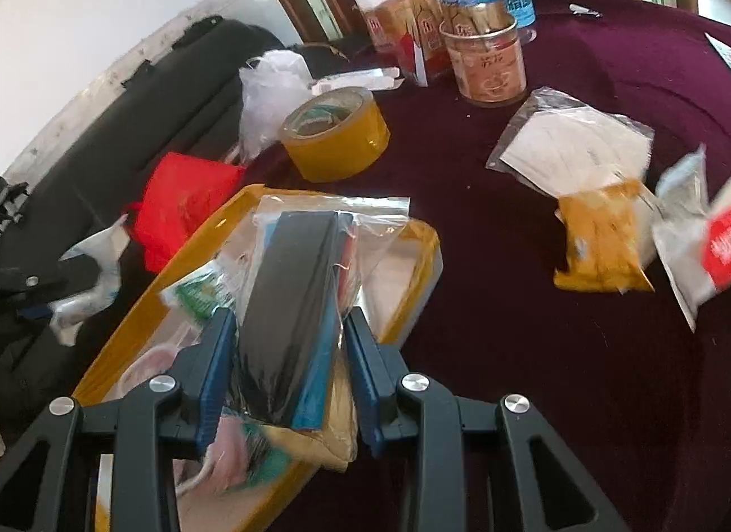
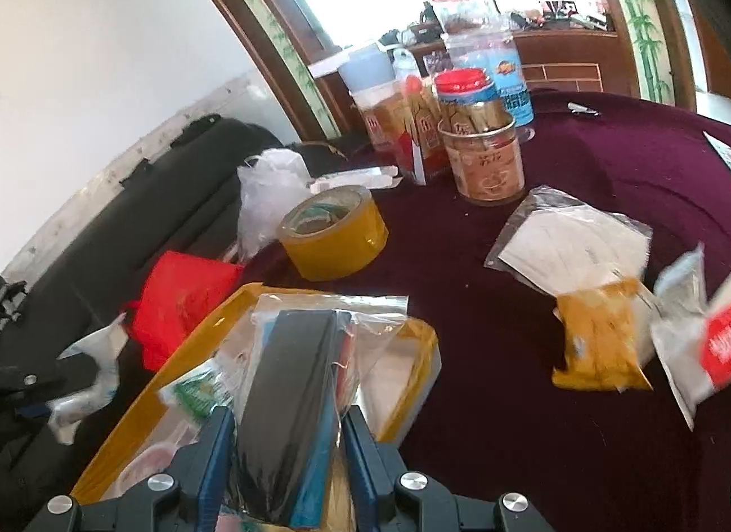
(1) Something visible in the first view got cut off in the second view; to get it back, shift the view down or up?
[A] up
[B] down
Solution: [B] down
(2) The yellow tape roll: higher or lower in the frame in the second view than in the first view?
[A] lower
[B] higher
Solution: [A] lower
